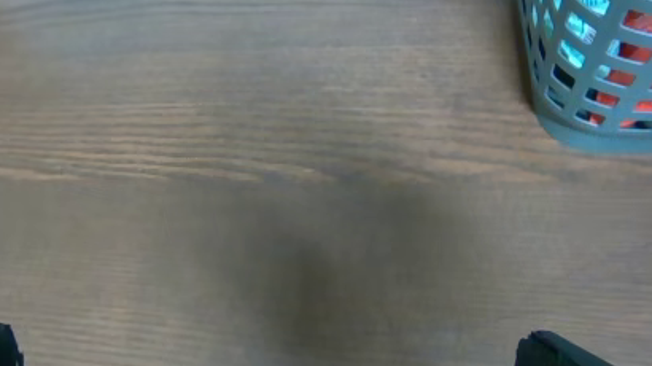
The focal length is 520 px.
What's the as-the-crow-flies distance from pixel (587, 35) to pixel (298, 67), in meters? ~0.236m.
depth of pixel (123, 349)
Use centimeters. ~35.1cm.
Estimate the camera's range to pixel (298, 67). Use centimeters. ~47.2cm.
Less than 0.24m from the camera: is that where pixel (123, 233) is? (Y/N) N.
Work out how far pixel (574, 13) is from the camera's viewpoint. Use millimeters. ~313mm.
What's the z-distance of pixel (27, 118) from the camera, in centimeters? ~46.2cm.
